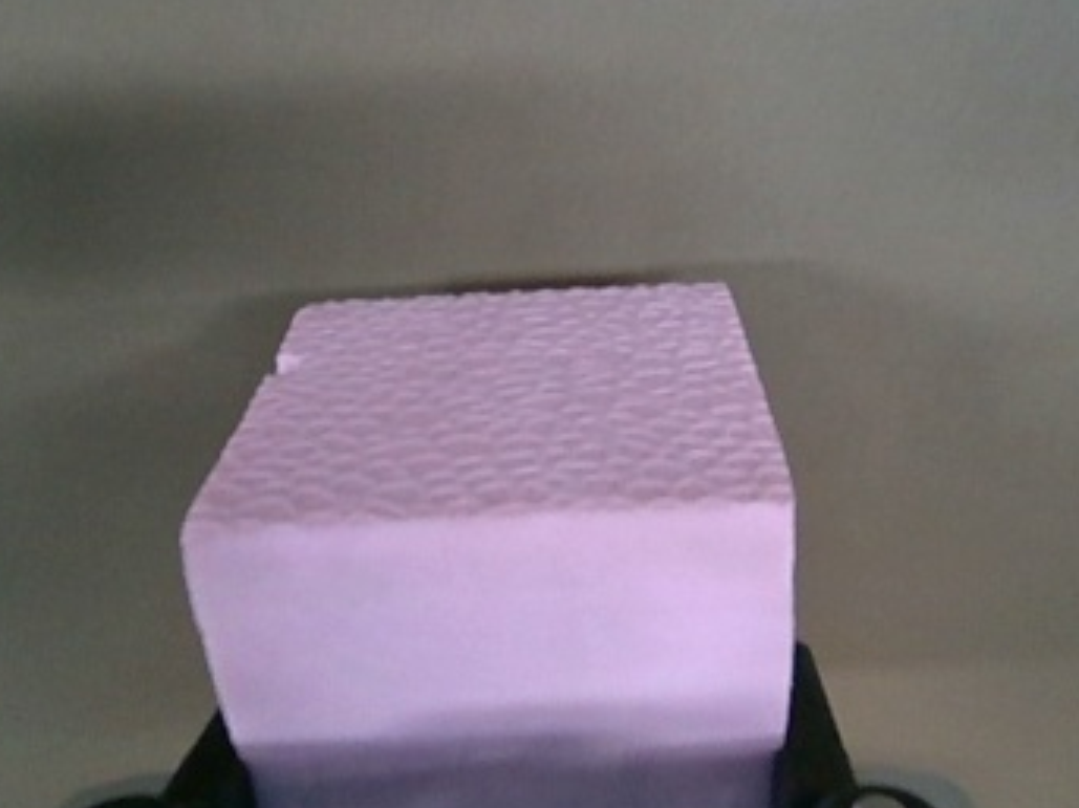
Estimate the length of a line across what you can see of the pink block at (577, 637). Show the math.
Actual size ≈ 5.6 cm
Edges: (209, 658), (790, 626)
Size in the image = √((790 − 209)² + (658 − 626)²) = 582 px
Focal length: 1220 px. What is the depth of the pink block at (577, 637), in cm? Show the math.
Depth = focal length × actual size ÷ size in the image = 1220 × 5.6 ÷ 582 = 11.7 cm
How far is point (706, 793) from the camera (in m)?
0.124
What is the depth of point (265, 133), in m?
0.190
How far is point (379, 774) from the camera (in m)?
0.121
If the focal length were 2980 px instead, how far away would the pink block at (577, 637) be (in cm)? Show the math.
Depth = focal length × actual size ÷ size in the image = 2980 × 5.6 ÷ 582 = 28.7 cm
